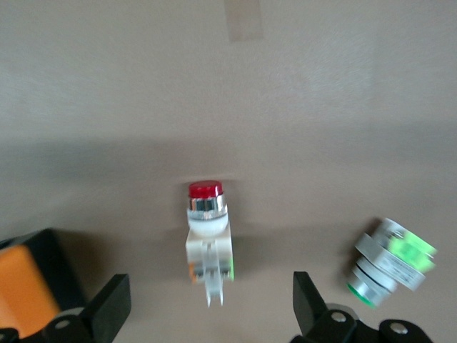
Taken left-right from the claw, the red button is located 0.3 centimetres left.
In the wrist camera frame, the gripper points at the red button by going up.
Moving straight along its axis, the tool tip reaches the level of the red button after 2.5 centimetres.
